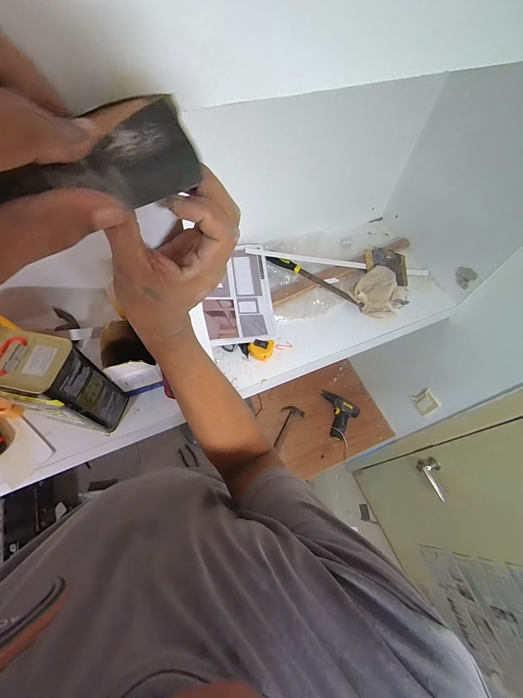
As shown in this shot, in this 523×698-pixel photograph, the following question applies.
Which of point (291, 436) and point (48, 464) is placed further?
point (291, 436)

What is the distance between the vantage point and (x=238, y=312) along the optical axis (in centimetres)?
73.5

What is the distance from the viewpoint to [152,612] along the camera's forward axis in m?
0.184

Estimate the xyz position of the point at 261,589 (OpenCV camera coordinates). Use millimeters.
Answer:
(0, 164, 200)

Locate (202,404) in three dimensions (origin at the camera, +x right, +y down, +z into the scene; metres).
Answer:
(-0.065, 0.061, 0.324)

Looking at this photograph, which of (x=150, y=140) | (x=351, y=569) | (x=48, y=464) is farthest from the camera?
(x=48, y=464)

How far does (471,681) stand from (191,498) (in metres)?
0.260

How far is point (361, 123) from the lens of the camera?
0.777 metres

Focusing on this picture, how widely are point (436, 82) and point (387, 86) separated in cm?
10.7

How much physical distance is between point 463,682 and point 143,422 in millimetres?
638

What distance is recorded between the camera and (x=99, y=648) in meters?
0.165

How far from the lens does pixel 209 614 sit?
0.184 metres

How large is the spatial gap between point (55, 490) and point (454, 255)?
1.631m

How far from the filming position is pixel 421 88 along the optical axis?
68.6 centimetres

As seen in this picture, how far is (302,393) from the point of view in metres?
1.464

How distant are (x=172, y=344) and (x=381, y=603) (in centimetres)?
25.2

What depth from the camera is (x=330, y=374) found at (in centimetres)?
149.3

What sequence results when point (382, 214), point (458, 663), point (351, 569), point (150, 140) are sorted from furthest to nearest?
point (382, 214)
point (351, 569)
point (458, 663)
point (150, 140)

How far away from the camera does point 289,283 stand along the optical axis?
79.1 cm

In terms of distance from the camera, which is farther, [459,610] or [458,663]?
[459,610]

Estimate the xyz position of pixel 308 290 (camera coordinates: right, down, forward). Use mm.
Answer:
(127, -158, 788)

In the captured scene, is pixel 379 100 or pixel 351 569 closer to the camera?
pixel 351 569

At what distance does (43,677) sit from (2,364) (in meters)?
0.411
